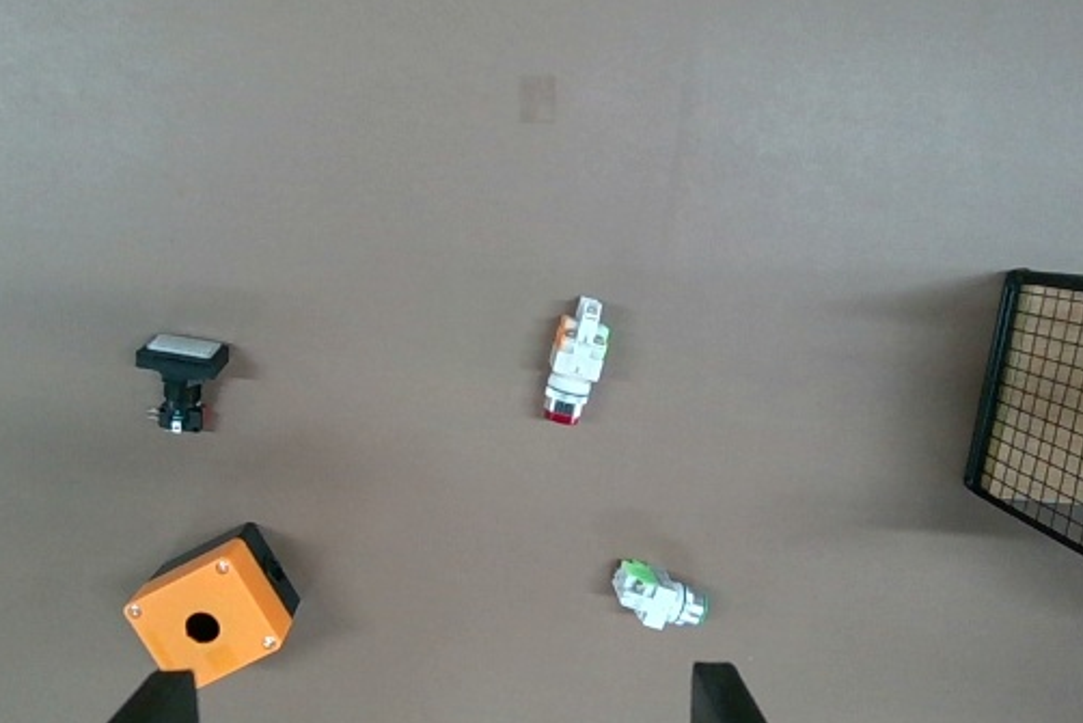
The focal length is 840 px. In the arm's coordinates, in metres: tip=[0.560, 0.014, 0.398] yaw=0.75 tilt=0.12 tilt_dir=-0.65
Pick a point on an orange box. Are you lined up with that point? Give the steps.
Orange box: at (210, 614)
Going straight down, the gripper lands at: (474, 339)
Error right in the image ≈ -0.171 m
Error up in the image ≈ -0.160 m
Image right, in the arm's axes = (cos(yaw), sin(yaw)) = (cos(0.75), sin(0.75)) = (0.732, 0.682)
Image up, in the arm's axes = (-sin(yaw), cos(yaw)) = (-0.682, 0.732)
Move = error right × image right + error up × image up = -0.171 × (0.732, 0.682) + (-0.160) × (-0.682, 0.732) = (-0.016, -0.234) m
Goal = tip + move = (0.560, 0.014) + (-0.016, -0.234) = (0.544, -0.220) m
Distance to move = √((-0.016)² + (-0.234)²) = 0.235 m
Lined up (within 0.02 m)? 0.235 ≥ 0.02, so no
